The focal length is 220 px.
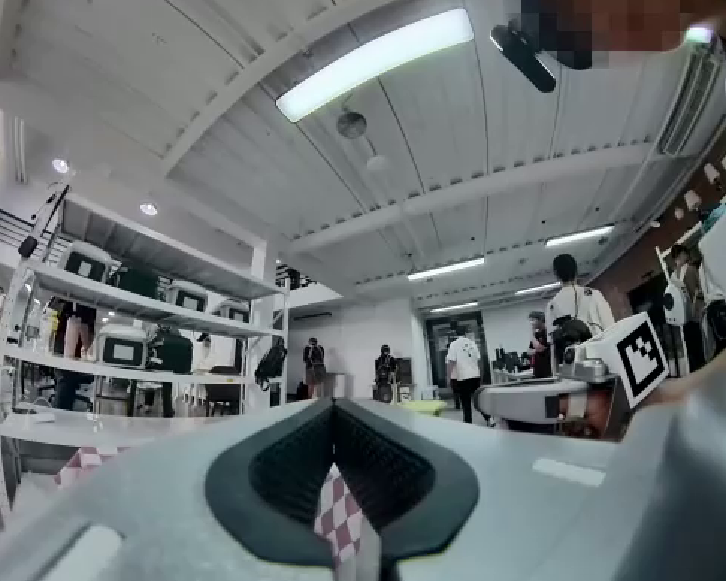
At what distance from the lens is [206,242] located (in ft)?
15.602

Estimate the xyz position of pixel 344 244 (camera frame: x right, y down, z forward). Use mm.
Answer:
(-282, -722, 3449)

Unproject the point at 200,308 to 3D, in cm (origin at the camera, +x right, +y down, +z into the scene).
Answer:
(-121.6, 13.9, 143.9)

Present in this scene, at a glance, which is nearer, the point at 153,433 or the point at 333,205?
the point at 153,433

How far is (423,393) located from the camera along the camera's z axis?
5.419 metres

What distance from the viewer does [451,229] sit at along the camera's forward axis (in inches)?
127.23

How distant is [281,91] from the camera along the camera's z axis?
1.265 metres

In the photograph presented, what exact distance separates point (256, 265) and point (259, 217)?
629 mm

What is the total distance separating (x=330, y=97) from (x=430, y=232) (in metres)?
2.507

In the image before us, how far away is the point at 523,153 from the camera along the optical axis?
193.4cm

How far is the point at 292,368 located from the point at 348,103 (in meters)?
6.211

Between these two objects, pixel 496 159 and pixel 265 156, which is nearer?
pixel 265 156

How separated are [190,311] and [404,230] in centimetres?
281.6

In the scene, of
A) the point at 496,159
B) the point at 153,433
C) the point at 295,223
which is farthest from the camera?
the point at 295,223

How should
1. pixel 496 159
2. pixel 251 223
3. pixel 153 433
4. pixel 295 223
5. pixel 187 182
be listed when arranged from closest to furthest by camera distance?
pixel 153 433
pixel 187 182
pixel 496 159
pixel 251 223
pixel 295 223

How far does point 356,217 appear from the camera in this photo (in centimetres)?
282.3

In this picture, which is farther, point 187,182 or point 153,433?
point 187,182

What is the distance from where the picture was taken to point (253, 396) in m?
2.059

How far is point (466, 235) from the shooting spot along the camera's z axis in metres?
3.400

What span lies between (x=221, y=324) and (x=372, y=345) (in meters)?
4.518

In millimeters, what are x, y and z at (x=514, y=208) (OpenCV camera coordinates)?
(2128, -1122, 2799)

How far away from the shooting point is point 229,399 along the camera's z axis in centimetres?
227.5

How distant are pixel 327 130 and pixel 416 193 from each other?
1.262 m
